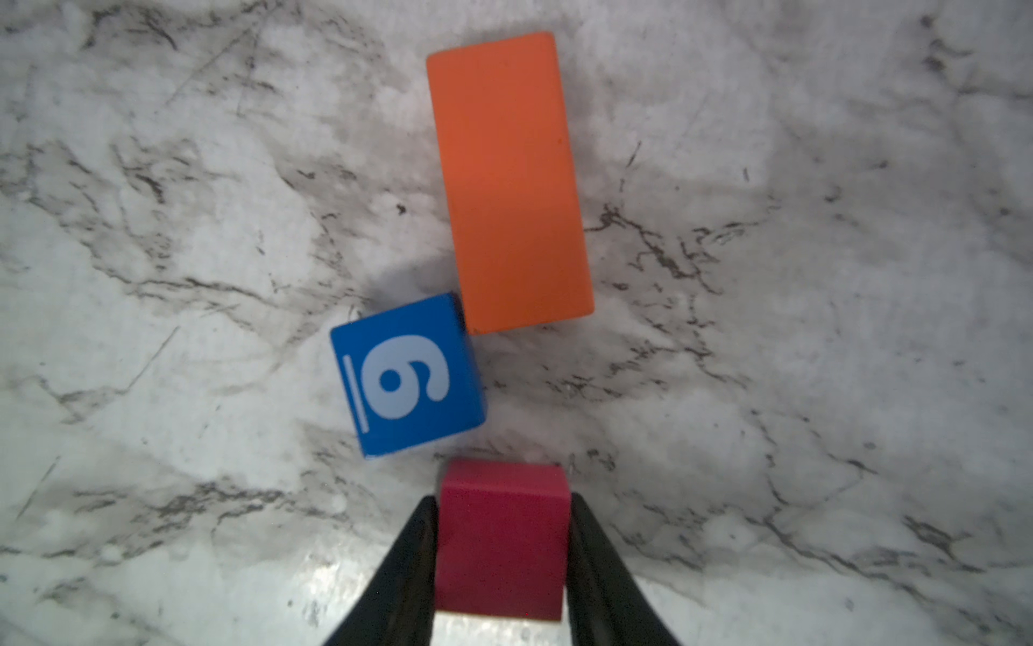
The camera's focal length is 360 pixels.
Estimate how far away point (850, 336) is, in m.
0.094
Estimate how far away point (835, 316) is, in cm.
9.4
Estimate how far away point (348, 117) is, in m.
0.096
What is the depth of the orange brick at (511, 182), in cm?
8.0
